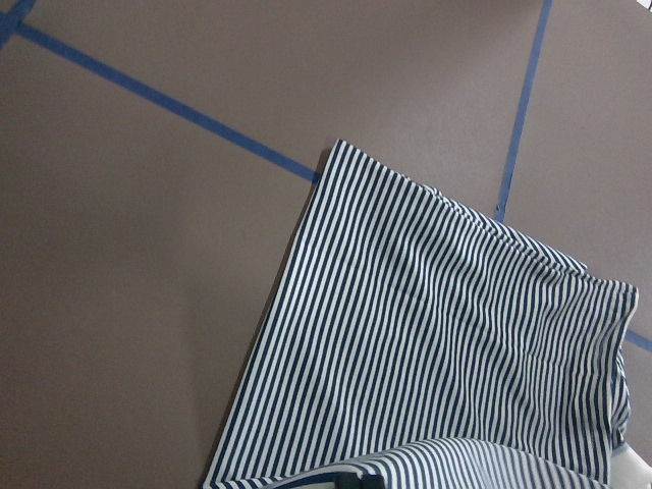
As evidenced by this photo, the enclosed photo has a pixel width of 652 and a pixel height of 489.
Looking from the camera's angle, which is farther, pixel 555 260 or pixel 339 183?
pixel 555 260

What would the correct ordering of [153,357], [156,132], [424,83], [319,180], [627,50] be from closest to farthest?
[153,357] < [156,132] < [319,180] < [424,83] < [627,50]

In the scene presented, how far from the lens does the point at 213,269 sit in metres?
0.333

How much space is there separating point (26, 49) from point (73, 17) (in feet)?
0.134

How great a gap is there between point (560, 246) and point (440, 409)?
0.651 ft

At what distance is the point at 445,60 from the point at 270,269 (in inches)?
10.41

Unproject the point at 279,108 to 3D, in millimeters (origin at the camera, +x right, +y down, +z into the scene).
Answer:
(-37, -111, 378)

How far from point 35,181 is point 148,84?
105 mm

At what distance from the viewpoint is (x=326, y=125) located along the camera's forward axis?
15.26 inches

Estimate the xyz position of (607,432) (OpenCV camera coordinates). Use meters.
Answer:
(0.232, 0.153, 0.389)

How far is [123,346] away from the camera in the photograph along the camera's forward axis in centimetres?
30.4

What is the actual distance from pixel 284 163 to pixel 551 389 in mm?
285

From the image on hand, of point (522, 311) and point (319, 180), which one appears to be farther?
point (522, 311)

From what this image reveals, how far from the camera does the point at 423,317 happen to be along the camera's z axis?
37.3 cm

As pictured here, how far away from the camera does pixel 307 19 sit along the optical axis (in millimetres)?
405

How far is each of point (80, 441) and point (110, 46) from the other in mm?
271

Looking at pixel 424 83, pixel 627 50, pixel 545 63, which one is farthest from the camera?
pixel 627 50

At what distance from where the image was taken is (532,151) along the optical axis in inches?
17.96

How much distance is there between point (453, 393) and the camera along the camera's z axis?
36.5 centimetres

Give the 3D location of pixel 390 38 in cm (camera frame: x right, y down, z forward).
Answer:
(5.8, -19.0, 43.0)

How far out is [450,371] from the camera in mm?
369

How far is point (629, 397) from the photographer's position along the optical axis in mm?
426

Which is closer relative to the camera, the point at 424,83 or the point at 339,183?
the point at 339,183
